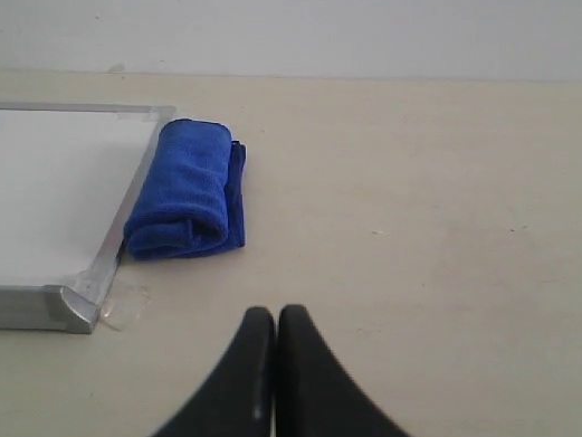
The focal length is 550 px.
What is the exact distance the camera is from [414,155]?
514 mm

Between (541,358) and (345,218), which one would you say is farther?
(345,218)

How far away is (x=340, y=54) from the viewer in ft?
2.082

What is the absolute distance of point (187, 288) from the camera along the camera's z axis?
375mm

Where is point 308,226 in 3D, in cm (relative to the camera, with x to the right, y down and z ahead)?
(1.4, 0.6, 43.0)

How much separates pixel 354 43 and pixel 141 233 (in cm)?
36.8

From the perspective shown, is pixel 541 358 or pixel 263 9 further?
pixel 263 9

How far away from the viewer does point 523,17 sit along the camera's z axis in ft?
1.976

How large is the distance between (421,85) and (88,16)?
0.388 m

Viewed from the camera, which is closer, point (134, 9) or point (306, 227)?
point (306, 227)

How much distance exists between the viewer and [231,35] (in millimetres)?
624

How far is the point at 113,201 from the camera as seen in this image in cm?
44.7

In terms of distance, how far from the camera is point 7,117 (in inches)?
22.04

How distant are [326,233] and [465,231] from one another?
106 millimetres

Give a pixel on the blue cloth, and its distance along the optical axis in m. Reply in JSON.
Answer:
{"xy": [184, 188], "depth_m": 0.403}

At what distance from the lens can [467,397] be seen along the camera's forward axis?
1.021ft

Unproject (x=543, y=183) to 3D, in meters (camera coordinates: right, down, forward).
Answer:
(0.216, -0.030, 0.479)

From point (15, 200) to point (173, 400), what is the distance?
24.2cm
